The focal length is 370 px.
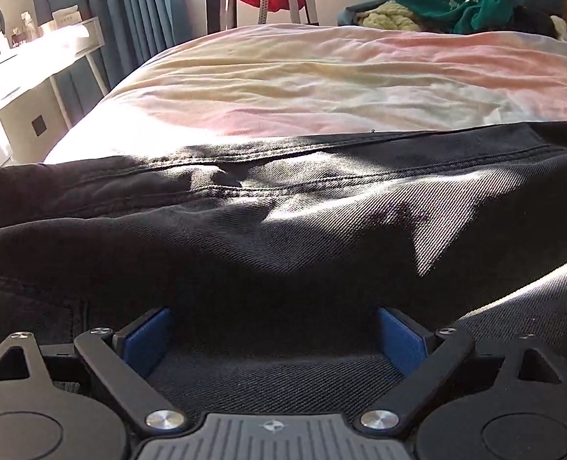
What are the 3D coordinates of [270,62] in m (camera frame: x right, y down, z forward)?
(-0.018, -0.243, 0.497)

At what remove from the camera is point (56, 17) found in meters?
1.308

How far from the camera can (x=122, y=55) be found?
162.4cm

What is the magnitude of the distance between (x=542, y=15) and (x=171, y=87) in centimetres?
152.9

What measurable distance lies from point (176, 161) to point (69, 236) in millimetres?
102

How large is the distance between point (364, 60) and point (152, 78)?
0.323 meters

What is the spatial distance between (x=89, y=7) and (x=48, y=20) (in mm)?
251

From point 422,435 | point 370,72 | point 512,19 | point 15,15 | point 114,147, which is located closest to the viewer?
point 422,435

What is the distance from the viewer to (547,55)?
49.7cm

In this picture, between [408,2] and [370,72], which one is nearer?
[370,72]

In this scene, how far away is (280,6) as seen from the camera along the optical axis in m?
1.234

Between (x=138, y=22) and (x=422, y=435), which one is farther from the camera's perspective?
(x=138, y=22)

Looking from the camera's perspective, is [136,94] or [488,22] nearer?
[136,94]

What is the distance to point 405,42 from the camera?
541mm

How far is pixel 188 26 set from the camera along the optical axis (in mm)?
1603

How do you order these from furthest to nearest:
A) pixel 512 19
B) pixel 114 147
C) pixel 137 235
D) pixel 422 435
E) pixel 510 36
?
pixel 512 19, pixel 510 36, pixel 114 147, pixel 137 235, pixel 422 435

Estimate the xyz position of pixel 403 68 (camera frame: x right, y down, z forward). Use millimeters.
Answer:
(166, -222, 455)

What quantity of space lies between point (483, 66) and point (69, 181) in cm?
57.1

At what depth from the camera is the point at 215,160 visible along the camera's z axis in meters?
0.251

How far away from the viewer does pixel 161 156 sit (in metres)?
0.260

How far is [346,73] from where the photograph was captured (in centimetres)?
45.5

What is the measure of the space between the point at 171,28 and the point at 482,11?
1391 mm

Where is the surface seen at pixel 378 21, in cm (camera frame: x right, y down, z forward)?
(39.2, -84.9, 129.7)
